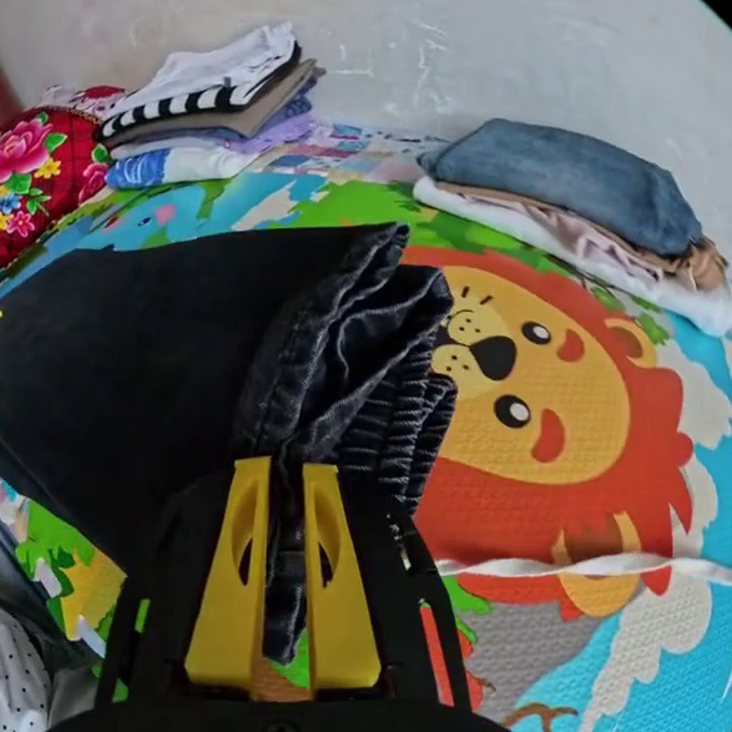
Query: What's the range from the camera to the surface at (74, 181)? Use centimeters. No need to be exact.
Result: Approximately 72 cm.
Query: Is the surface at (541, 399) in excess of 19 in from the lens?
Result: No.
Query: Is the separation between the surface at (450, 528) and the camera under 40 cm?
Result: Yes.
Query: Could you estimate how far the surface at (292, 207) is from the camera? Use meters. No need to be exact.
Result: Approximately 0.57 m.
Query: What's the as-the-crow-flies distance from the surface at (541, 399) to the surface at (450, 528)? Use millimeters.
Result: Approximately 157 mm.
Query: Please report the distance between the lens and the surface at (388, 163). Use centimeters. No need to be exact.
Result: Approximately 70 cm.
